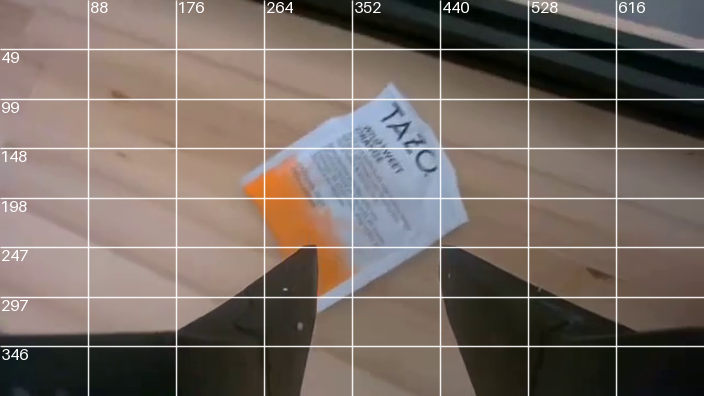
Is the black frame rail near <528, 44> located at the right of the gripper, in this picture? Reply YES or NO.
YES

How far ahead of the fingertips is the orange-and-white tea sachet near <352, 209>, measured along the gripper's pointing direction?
Approx. 42mm.

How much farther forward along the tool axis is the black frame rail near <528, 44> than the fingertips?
The black frame rail near <528, 44>: 52mm.

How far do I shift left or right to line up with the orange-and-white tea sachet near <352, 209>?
9mm left or so.

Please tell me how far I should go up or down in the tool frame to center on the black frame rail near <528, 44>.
Go 64mm up.

